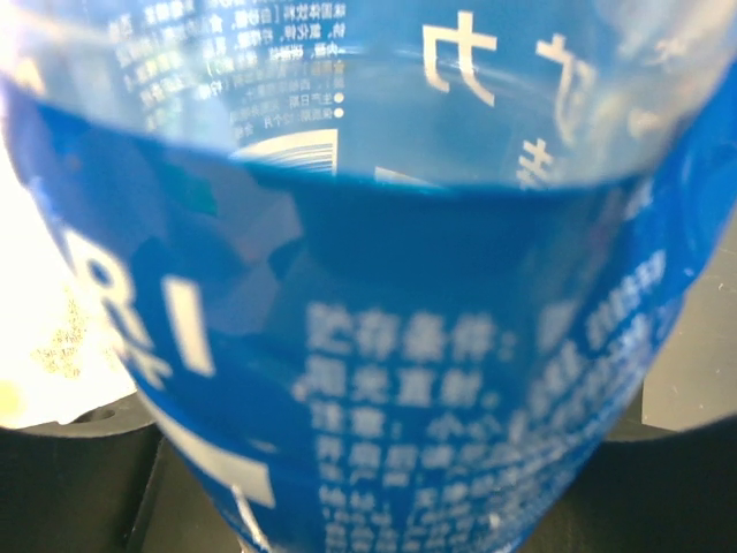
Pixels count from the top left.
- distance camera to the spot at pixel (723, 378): 38.1 cm
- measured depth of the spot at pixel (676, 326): 37.8 cm
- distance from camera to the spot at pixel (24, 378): 30.3 cm
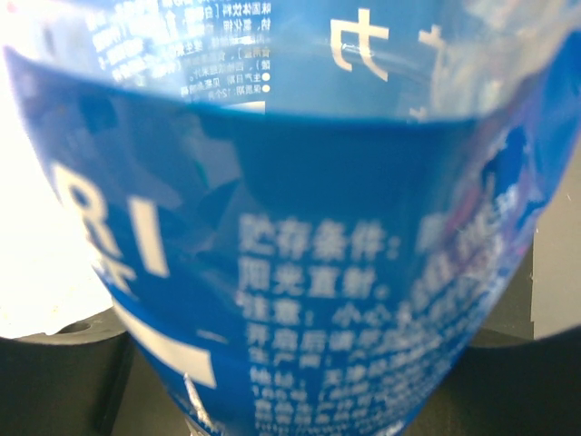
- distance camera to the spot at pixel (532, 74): 24.7 cm
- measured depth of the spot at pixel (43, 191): 21.6 cm
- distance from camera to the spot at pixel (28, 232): 21.8 cm
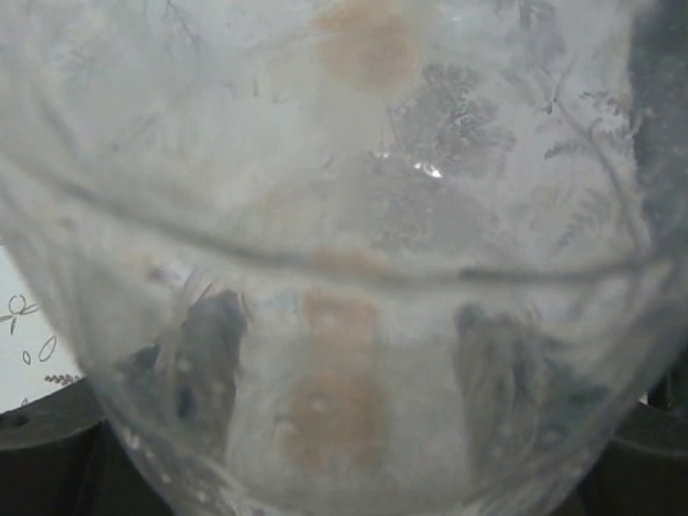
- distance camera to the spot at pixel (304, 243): 23.4 cm
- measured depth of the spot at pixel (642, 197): 23.2 cm
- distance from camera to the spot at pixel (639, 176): 23.5 cm
